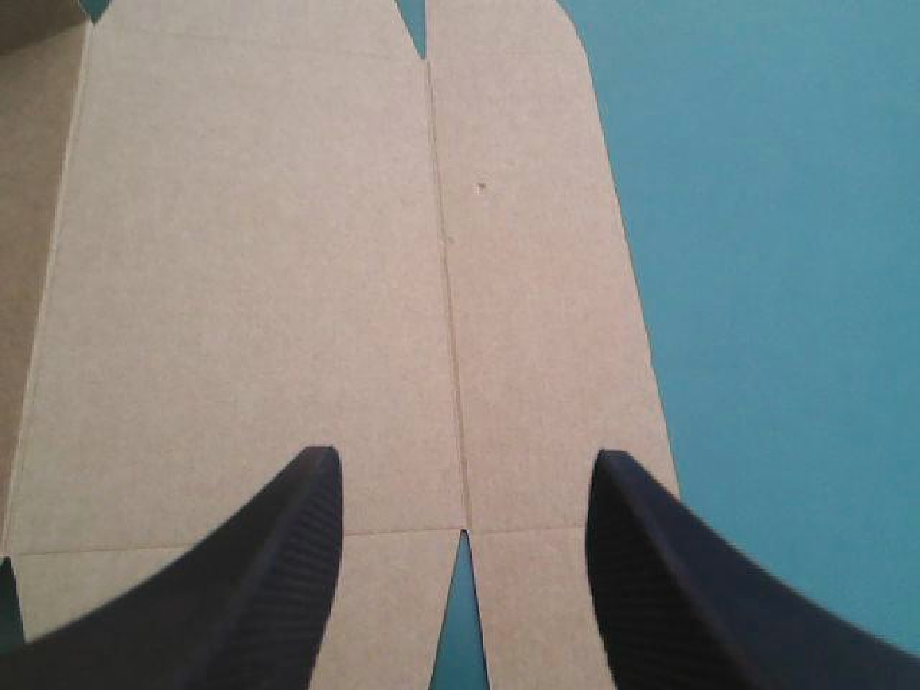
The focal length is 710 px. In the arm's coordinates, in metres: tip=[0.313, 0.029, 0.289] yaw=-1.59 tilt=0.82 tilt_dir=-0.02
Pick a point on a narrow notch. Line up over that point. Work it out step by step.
Narrow notch: at (460, 590)
Spot straight below the gripper: (453, 599)
Gap right in the picture ≈ 0.003 m
Gap up in the picture ≈ 0.004 m
Picture right, in the arm's axes = (cos(yaw), sin(yaw)) = (cos(-1.59), sin(-1.59)) = (-0.019, -1.000)
Picture up, in the arm's axes = (-sin(yaw), cos(yaw)) = (1.000, -0.019)
Move = gap right · picture right + gap up · picture up = 0.003 · (-0.019, -1.000) + 0.004 · (1.000, -0.019) = (0.004, -0.003) m
Goal = tip + move = (0.313, 0.029) + (0.004, -0.003) = (0.317, 0.026) m
Length of the move = √(0.004² + (-0.003)²) = 0.005 m
Lined up before moving (within 0.02 m)? 0.005 < 0.02, so yes
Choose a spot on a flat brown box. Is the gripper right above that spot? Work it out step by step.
Flat brown box: at (259, 288)
Spot straight below the gripper: (453, 599)
Gap right in the picture ≈ -0.100 m
Gap up in the picture ≈ 0.141 m
Picture right, in the arm's axes = (cos(yaw), sin(yaw)) = (cos(-1.59), sin(-1.59)) = (-0.019, -1.000)
Picture up, in the arm's axes = (-sin(yaw), cos(yaw)) = (1.000, -0.019)
Move = gap right · picture right + gap up · picture up = -0.100 · (-0.019, -1.000) + 0.141 · (1.000, -0.019) = (0.143, 0.097) m
Goal = tip + move = (0.313, 0.029) + (0.143, 0.097) = (0.456, 0.126) m
Length of the move = √(0.143² + 0.097²) = 0.173 m
Lined up (within 0.02 m)? 0.173 ≥ 0.02, so no
